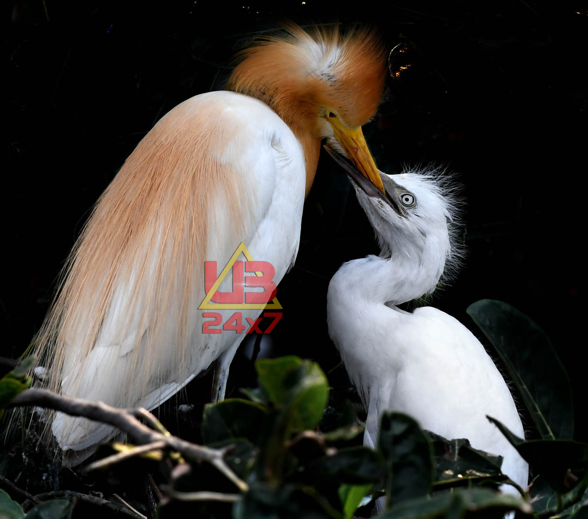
The glossy dark leaf at (529, 366) or the green leaf at (458, 505) bigger? The glossy dark leaf.
Tell me the width of the bare branch at (127, 426) in the real world. Answer in centimeters. 1.6 cm.
I'd like to know the width of the glossy dark leaf at (529, 366). Answer in centimeters. 4.0 cm.
Camera-wise, the glossy dark leaf at (529, 366) or the bare branch at (127, 426), which is closer? The bare branch.
Guess how far the green leaf at (458, 505) is from the lens. Answer in centimeters. 48.0 cm.
